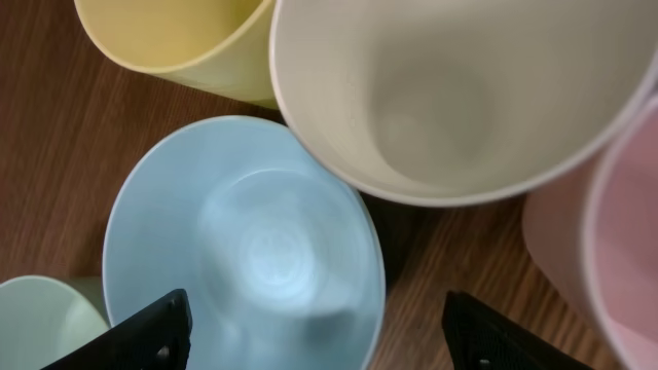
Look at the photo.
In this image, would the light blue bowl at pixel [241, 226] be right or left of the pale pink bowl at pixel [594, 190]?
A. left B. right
A

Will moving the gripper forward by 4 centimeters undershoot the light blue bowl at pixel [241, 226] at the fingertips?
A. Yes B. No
A

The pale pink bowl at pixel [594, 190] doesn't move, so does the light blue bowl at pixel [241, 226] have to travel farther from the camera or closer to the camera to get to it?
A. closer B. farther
A

